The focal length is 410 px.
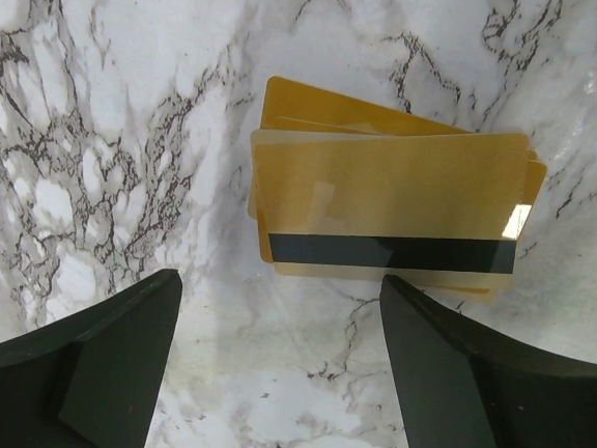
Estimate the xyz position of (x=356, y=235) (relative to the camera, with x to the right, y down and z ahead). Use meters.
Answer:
(0.020, 0.004, 0.143)

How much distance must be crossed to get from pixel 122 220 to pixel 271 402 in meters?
0.118

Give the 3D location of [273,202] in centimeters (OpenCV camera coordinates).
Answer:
(-0.9, -0.8, 14.6)

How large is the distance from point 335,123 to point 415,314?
64mm

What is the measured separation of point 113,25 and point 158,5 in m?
0.020

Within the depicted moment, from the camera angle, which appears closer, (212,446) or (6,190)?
(6,190)

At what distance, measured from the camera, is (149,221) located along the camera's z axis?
176 mm

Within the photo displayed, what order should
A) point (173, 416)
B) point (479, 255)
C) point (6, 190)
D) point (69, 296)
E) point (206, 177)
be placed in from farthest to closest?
point (173, 416), point (69, 296), point (6, 190), point (206, 177), point (479, 255)

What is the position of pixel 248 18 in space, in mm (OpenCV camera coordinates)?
(-16, -63, 126)

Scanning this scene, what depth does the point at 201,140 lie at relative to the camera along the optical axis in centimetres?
15.0

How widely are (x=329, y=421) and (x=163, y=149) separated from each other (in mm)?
151

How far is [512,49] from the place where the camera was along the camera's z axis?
0.359 ft

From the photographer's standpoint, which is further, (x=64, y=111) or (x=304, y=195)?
(x=64, y=111)

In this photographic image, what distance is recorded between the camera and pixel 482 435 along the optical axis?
6.8 cm

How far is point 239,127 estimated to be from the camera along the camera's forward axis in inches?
5.64

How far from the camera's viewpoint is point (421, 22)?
0.113m

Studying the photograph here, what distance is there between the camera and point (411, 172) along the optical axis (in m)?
0.126

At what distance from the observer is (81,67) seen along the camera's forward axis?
0.152m

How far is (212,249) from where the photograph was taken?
173mm

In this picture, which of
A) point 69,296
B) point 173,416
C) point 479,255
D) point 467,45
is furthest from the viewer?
point 173,416

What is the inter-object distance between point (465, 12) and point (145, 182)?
128 mm

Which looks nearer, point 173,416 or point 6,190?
point 6,190

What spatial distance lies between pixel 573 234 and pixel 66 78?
0.614ft
